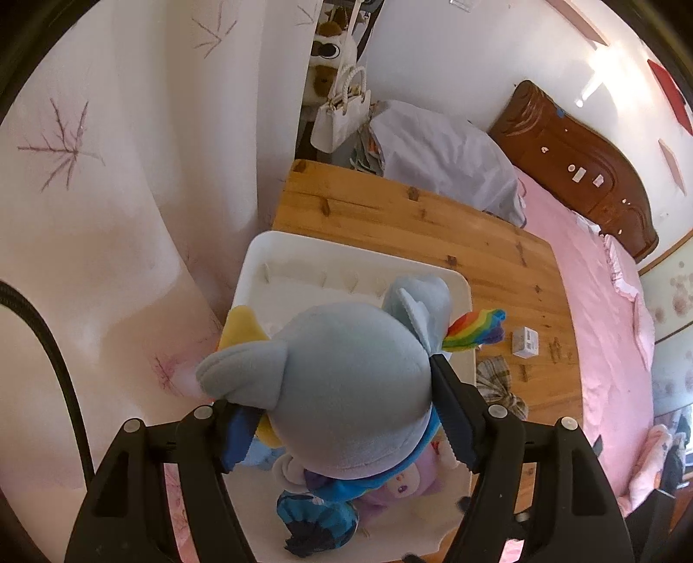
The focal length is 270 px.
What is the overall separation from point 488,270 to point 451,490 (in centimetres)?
37.0

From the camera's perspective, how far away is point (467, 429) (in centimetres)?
7.0

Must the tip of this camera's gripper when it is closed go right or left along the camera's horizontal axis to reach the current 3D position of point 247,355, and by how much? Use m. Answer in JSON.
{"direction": "left", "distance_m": 0.034}

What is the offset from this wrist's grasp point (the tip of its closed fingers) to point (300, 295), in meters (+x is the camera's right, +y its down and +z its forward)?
(-0.056, -0.027, 0.183)

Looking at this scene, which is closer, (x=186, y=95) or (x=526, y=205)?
(x=186, y=95)

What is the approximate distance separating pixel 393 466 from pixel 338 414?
0.041 meters

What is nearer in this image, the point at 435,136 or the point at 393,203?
the point at 393,203

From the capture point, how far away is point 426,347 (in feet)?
0.365

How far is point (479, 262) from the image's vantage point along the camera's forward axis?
0.437 m

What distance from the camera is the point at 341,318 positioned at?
0.333 feet

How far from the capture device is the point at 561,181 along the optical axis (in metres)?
0.823

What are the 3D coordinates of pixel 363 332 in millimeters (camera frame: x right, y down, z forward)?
(6, 16, 98)

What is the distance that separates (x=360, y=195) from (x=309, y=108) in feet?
1.206

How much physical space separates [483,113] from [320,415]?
43.99 inches

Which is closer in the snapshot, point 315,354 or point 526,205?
point 315,354

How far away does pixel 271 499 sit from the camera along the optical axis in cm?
20.8

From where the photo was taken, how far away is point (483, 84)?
0.647 m

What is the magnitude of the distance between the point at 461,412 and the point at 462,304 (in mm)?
224

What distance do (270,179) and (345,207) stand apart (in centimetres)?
13.4

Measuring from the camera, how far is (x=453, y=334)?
12.7 cm

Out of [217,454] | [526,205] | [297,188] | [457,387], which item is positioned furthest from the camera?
[526,205]

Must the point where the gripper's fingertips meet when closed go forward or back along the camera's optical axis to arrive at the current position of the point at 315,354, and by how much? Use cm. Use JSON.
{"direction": "back", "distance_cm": 3.7}

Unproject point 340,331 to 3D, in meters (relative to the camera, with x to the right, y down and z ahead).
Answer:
(-0.003, 0.016, 0.098)

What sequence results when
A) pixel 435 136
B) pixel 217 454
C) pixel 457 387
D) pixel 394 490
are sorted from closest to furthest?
pixel 217 454, pixel 457 387, pixel 394 490, pixel 435 136

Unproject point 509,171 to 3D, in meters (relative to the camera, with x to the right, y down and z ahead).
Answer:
(0.501, -0.364, 0.652)

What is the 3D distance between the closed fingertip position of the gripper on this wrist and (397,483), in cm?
16.7

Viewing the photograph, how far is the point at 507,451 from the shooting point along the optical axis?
55mm
